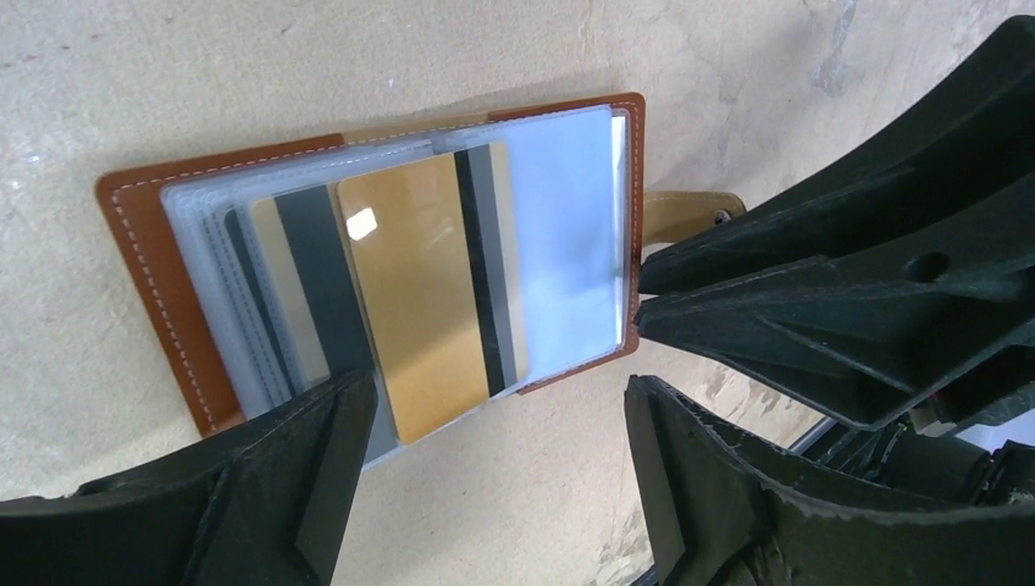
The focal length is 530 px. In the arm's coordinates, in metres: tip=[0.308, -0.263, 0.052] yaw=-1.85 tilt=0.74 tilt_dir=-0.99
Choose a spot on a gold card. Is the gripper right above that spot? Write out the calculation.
Gold card: at (420, 294)
Spot straight below the gripper: (461, 353)
Error right in the image ≈ -0.013 m
Error up in the image ≈ 0.023 m
Image right, in the arm's axes = (cos(yaw), sin(yaw)) = (cos(-1.85), sin(-1.85)) = (-0.276, -0.961)
Image up, in the arm's axes = (-sin(yaw), cos(yaw)) = (0.961, -0.276)
Move = error right × image right + error up × image up = -0.013 × (-0.276, -0.961) + 0.023 × (0.961, -0.276) = (0.026, 0.006) m
Goal = tip + move = (0.308, -0.263) + (0.026, 0.006) = (0.334, -0.257) m
Length of the move = √(0.026² + 0.006²) = 0.027 m
Lined up (within 0.02 m)? 0.027 ≥ 0.02, so no
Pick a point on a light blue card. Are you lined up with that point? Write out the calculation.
Light blue card: at (563, 244)
Spot straight below the gripper: (461, 353)
Error right in the image ≈ 0.039 m
Error up in the image ≈ 0.032 m
Image right, in the arm's axes = (cos(yaw), sin(yaw)) = (cos(-1.85), sin(-1.85)) = (-0.276, -0.961)
Image up, in the arm's axes = (-sin(yaw), cos(yaw)) = (0.961, -0.276)
Move = error right × image right + error up × image up = 0.039 × (-0.276, -0.961) + 0.032 × (0.961, -0.276) = (0.020, -0.046) m
Goal = tip + move = (0.308, -0.263) + (0.020, -0.046) = (0.328, -0.309) m
Length of the move = √(0.020² + (-0.046)²) = 0.050 m
Lined up (within 0.02 m)? 0.050 ≥ 0.02, so no
